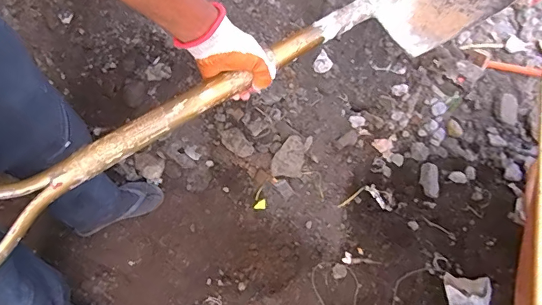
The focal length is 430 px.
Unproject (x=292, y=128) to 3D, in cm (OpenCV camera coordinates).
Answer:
(5.3, -7.1, 122.8)

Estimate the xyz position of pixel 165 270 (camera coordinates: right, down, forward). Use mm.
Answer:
(-271, 294, 1075)

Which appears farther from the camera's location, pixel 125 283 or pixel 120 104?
pixel 120 104

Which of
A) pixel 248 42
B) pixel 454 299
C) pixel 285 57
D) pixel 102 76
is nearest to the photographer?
pixel 248 42

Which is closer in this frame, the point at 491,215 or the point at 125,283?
the point at 125,283

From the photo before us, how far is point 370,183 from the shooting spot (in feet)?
3.965

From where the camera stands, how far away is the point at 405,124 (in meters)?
1.247

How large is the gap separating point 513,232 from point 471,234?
4.30 inches

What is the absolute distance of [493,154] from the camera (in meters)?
1.266

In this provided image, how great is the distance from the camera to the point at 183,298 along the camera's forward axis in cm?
104.5

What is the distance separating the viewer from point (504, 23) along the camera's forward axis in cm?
139.1

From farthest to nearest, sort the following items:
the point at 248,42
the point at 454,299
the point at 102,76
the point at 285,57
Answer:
the point at 102,76, the point at 454,299, the point at 285,57, the point at 248,42

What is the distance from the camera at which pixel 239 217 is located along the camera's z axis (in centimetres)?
115.6

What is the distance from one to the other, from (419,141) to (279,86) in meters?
0.412

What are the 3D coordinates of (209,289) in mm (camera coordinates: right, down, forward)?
(-156, 328, 1054)

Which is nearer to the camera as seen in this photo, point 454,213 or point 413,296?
point 413,296

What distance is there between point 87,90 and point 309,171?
0.689m

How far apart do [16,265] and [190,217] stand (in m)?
0.482

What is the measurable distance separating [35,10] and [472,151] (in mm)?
1341

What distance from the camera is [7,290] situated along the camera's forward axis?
2.348 ft

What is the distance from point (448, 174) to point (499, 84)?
1.021 feet

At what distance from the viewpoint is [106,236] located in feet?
3.615

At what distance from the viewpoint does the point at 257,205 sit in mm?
1171
